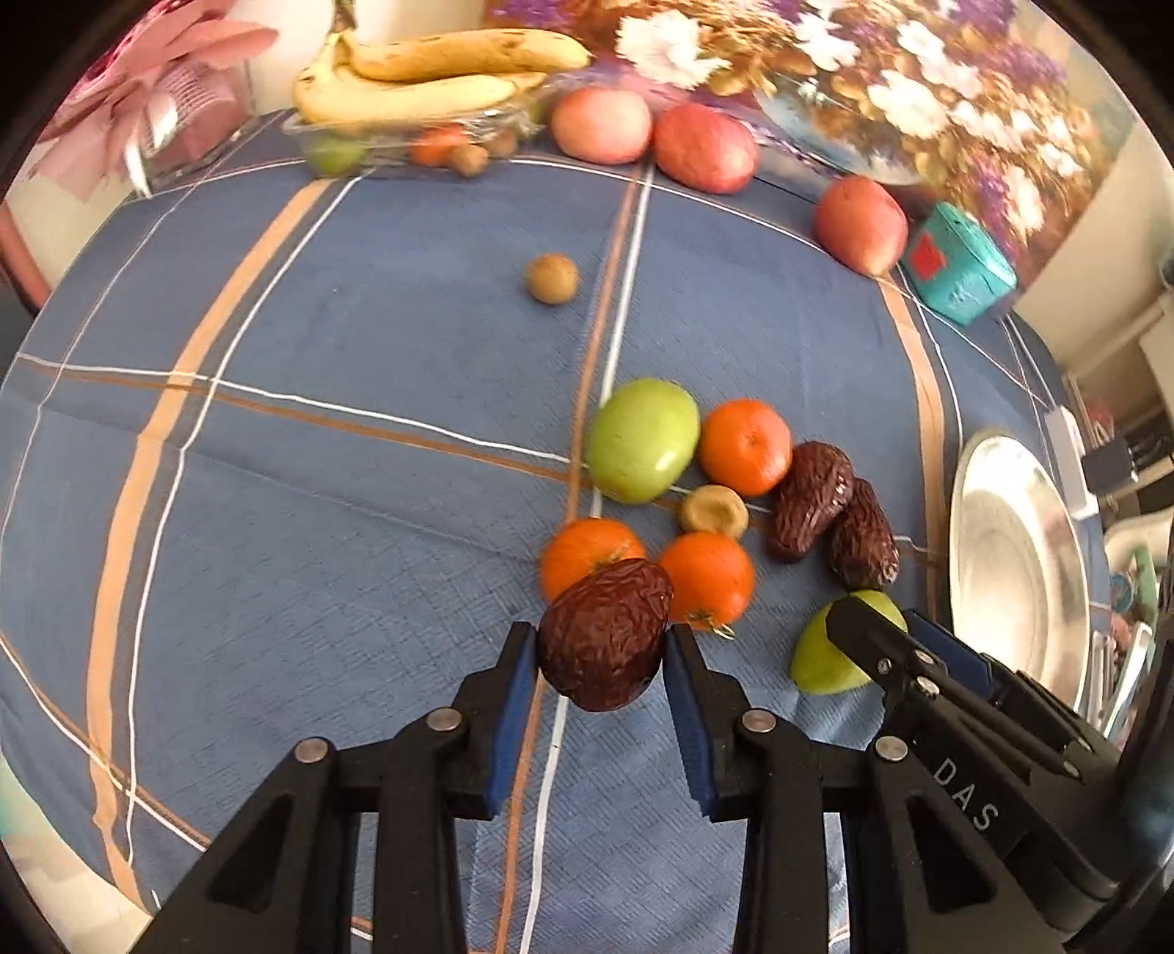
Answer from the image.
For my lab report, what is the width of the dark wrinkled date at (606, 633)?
It's about 4.2 centimetres across.

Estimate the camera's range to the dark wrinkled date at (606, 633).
Roughly 10.7 centimetres from the viewpoint.

